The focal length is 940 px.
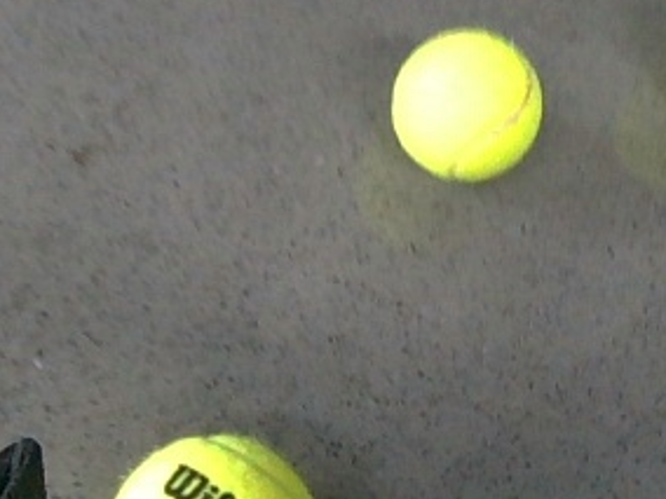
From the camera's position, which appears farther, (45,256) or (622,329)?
(622,329)

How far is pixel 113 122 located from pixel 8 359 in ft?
0.39

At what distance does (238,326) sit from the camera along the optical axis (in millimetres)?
378

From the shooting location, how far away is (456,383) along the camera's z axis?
0.39 metres

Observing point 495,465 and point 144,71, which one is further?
point 144,71

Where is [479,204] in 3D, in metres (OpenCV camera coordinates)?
(0.069, -0.021, 0.443)

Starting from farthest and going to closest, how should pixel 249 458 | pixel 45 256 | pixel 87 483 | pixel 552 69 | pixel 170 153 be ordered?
pixel 552 69 > pixel 170 153 > pixel 45 256 > pixel 87 483 > pixel 249 458

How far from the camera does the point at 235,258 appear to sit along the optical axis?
15.49 inches

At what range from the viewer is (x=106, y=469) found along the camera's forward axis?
33.6 centimetres

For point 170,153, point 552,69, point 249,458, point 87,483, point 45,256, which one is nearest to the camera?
point 249,458

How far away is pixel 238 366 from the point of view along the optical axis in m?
0.37

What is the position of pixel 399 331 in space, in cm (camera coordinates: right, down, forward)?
(2.8, 3.5, 39.6)

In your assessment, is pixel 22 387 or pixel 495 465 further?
pixel 495 465

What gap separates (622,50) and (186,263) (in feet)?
0.95

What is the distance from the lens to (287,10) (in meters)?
0.48

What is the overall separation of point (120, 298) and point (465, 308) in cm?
14.8

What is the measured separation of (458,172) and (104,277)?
161mm

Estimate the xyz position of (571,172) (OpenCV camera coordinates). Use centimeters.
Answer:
(11.9, -3.8, 47.0)

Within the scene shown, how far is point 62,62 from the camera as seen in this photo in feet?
1.39

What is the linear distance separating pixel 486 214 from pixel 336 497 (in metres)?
0.16

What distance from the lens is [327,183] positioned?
1.398ft

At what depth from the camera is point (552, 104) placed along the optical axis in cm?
49.1

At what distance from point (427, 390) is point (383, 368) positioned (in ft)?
0.07
